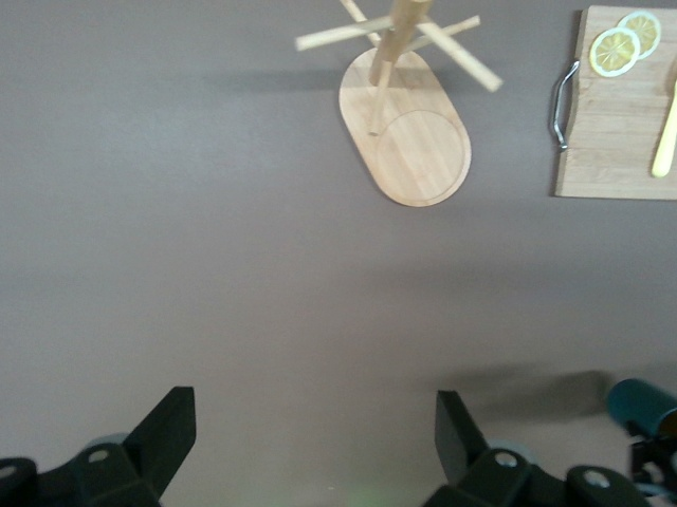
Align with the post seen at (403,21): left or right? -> right
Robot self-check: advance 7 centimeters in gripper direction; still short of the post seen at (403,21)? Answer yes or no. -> yes
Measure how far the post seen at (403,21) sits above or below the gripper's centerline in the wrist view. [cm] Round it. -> up by 22 centimeters
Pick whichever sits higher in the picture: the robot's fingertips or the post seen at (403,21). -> the post seen at (403,21)
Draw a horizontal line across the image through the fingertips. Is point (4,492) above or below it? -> below
